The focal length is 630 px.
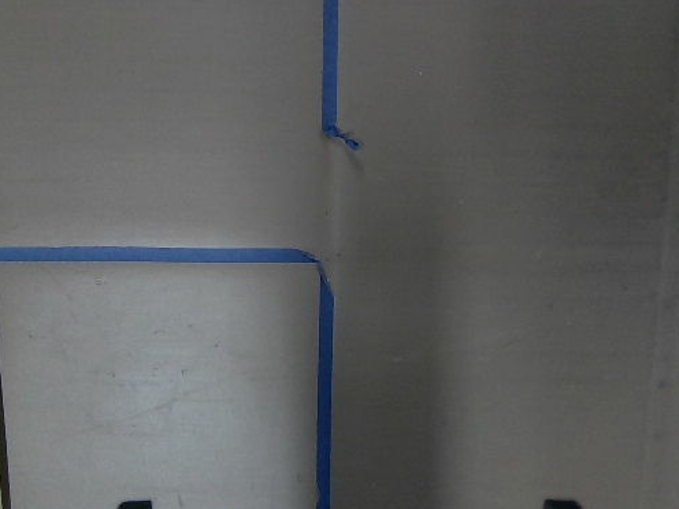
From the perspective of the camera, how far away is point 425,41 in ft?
1.435

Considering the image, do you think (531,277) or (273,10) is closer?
(273,10)

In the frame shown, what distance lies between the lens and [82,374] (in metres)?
0.438

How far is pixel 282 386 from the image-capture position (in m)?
0.449

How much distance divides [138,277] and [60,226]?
0.207 feet

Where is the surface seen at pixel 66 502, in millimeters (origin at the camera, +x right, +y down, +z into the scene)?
(-199, 181, 444)

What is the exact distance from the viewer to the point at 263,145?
435mm

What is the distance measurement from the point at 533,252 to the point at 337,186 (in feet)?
0.476

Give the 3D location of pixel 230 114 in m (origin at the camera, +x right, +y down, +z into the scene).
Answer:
(-0.074, -0.095, 0.432)

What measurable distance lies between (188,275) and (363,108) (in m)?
0.166

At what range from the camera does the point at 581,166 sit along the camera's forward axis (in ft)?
1.484

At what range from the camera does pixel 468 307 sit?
45.4cm

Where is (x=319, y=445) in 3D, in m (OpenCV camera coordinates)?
(-0.014, 0.139, 0.454)

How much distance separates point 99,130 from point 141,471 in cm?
24.3

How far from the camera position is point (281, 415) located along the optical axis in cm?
45.1

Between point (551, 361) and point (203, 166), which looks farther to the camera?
point (551, 361)

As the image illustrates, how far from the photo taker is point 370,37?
435 millimetres

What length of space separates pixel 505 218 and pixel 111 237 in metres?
0.274

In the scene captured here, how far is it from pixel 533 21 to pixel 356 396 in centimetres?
28.4

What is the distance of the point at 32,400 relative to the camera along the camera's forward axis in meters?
0.437
